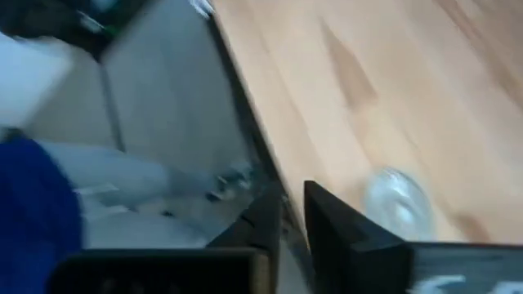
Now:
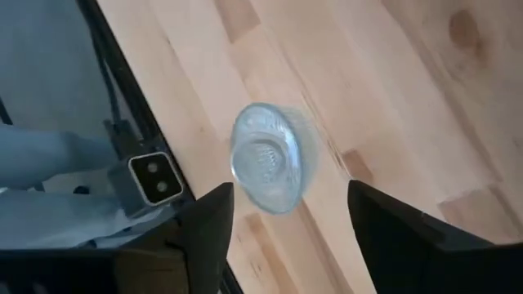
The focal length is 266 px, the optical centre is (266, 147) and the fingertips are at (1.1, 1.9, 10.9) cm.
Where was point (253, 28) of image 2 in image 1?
[371, 103]
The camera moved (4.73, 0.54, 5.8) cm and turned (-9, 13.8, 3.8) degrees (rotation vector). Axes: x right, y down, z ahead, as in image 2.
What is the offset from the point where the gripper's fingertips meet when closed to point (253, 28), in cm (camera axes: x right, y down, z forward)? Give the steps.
In image 1: (371, 103)
Lens distortion: small
With the camera's turn undone = (371, 103) rotated by (9, -13.8, -3.8) degrees = (300, 58)
Shift in x = 300 - 253 = 47 px
Pixels from centre = 300 - 266 = 34 px
Depth = (focal length * move right - pixels from centre * move ahead) / shift = (266 * 4.73 - 34 * 5.8) / 47 = (1258.18 - 197.2) / 47 = 1060.98 / 47 = 22.6 cm
Right of the camera = (x - centre x) * depth / focal length = (253 - 266) * 22.6 / 266 = -1.1 cm
Down from the camera = (y - centre y) * depth / focal length = (28 - 147) * 22.6 / 266 = -10.1 cm
Offset = (right, down, depth) - fingertips = (-1.1, -10.1, 22.6) - (1.1, 1.9, 10.9) = (-2.2, -12.0, 11.7) cm
Between the fingers? no
